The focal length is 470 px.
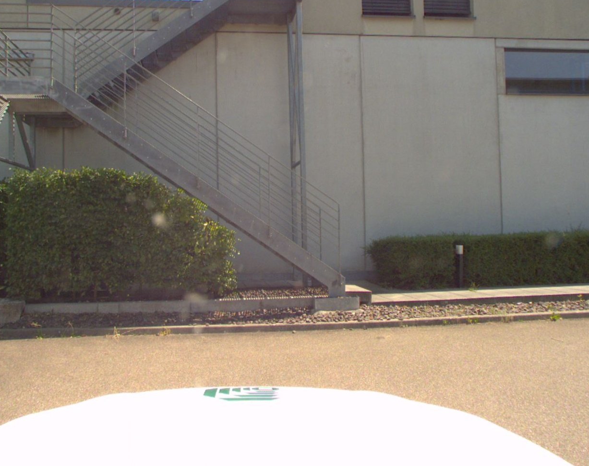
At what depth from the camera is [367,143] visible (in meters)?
9.43

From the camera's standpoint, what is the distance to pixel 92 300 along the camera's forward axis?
22.1 feet

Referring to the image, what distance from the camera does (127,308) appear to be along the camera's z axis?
6.36 m

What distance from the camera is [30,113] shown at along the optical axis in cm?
707

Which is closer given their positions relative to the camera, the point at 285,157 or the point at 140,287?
the point at 140,287

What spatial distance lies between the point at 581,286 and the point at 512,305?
5.86 ft

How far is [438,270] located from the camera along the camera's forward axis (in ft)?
28.8

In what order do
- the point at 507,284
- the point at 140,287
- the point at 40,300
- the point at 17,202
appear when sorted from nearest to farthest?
the point at 17,202 → the point at 40,300 → the point at 140,287 → the point at 507,284

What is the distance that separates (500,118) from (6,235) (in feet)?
31.1

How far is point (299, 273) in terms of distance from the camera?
30.1 ft

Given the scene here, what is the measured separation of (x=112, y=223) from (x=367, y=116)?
552 centimetres

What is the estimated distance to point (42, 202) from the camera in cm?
599

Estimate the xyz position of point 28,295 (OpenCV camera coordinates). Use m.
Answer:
(-3.73, 0.86, 6.11)

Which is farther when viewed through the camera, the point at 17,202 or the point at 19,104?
the point at 19,104

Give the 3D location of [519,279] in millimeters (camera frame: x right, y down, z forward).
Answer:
(3864, 792, 8855)

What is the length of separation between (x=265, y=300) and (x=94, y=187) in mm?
2890

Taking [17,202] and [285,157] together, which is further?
[285,157]

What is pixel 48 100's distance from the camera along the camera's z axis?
699 cm

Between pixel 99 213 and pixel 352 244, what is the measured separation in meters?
5.05

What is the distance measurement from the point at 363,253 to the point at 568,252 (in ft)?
11.5

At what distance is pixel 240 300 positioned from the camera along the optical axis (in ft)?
22.0

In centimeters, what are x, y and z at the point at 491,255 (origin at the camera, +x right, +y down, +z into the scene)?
(335, 37, 868)

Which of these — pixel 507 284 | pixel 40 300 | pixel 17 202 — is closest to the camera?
pixel 17 202
